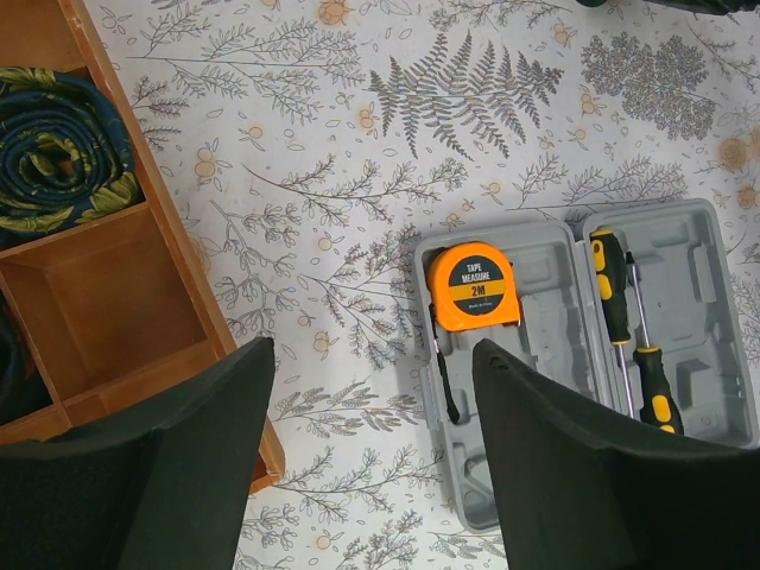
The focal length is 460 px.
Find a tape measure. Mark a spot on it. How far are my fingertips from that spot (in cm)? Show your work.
Where the fingertips would meet: pixel (370, 349), depth ≈ 14.9 cm
Tape measure: pixel (470, 278), depth ≈ 31.0 cm
Ahead = object depth - fingertip depth = 31.0 - 14.9 = 16.1 cm
Right of the fingertips ≈ 6.3 cm
Down from the fingertips ≈ -2.7 cm
Distance = sqrt(ahead^2 + right^2 + down^2) = sqrt(16.1^2 + 6.3^2 + (-2.7)^2) = 17.5 cm
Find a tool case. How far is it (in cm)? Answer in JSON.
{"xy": [561, 339], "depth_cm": 34.2}
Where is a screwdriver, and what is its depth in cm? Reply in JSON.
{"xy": [660, 412], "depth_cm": 33.2}
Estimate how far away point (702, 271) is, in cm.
35.9
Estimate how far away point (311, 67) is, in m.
0.324
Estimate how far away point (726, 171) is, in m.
0.389
